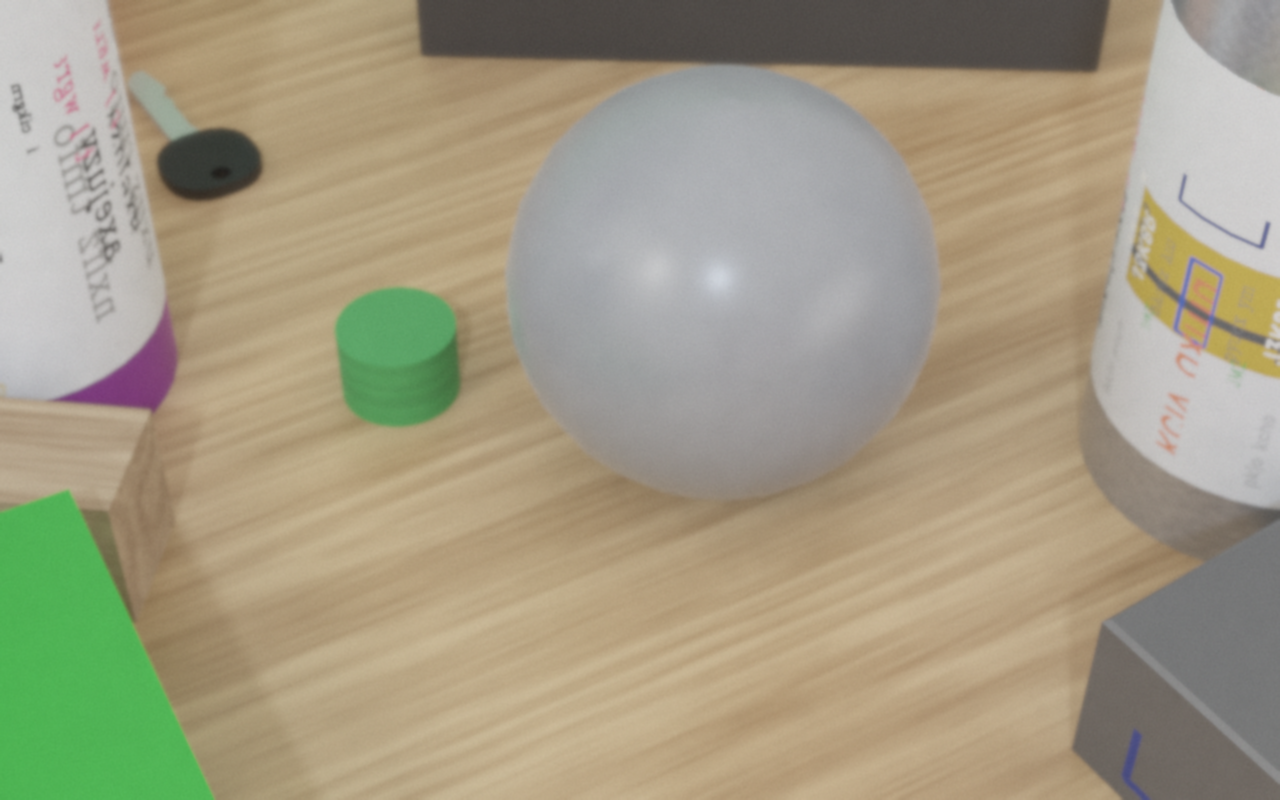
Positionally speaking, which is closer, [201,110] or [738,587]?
[738,587]

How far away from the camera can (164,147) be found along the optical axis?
1.317 feet

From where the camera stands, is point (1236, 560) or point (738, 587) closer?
point (1236, 560)

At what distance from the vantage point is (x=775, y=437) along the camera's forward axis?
0.983ft

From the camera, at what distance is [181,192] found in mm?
393

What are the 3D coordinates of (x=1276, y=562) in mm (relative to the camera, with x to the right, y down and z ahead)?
(89, 23, 286)

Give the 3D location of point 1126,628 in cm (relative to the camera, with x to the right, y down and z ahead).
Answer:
(6.6, 3.1, 27.7)

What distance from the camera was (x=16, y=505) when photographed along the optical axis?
0.986ft

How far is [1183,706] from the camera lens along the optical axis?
270mm

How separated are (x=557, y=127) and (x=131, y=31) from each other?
0.321 ft

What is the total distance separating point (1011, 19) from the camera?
0.417 metres

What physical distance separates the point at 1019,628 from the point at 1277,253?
0.071m

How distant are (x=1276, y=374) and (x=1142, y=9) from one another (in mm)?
169

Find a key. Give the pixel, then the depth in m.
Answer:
[196,150], 0.401 m

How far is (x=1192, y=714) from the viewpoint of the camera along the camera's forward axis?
26.9cm

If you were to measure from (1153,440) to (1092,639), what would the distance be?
1.28 inches

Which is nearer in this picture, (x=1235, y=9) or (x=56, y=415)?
(x=1235, y=9)

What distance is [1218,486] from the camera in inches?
12.39
